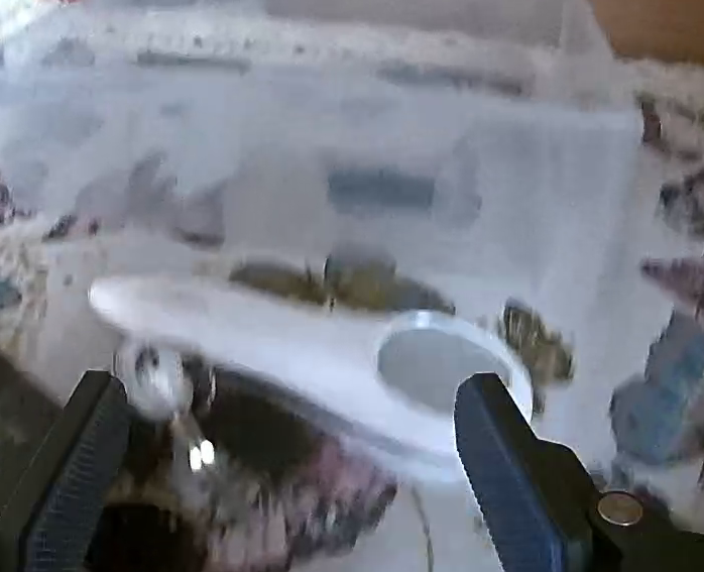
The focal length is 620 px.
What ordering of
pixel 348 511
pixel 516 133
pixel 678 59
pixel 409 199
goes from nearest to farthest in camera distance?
1. pixel 348 511
2. pixel 516 133
3. pixel 409 199
4. pixel 678 59

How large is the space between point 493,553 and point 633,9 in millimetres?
397

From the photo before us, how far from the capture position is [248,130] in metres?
0.201

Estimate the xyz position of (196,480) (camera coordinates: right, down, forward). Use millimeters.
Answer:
(-40, 52, 157)

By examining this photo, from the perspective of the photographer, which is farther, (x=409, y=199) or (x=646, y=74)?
(x=646, y=74)

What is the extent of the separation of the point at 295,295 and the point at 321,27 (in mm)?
221

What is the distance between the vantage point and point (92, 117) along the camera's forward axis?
0.688 feet

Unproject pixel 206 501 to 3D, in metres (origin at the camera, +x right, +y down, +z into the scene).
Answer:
(-0.038, 0.059, 0.158)

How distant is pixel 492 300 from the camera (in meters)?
0.214

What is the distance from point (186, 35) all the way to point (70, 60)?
9.6 centimetres

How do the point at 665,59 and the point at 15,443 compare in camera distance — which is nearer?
the point at 15,443

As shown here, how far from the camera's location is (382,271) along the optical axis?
0.226m

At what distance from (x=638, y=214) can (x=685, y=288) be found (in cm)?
4.8

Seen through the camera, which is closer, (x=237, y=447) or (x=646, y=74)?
(x=237, y=447)

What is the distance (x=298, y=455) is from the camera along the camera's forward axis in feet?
0.558

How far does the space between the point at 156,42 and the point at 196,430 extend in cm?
28.9

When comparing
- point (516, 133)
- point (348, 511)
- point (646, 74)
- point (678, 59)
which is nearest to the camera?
point (348, 511)

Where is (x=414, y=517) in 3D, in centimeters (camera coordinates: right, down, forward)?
(1.7, 6.1, 15.6)

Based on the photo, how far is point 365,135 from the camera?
0.629 ft

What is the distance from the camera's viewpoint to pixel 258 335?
168 millimetres

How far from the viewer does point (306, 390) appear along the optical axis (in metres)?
0.159

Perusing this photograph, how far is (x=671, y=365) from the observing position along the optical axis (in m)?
0.191
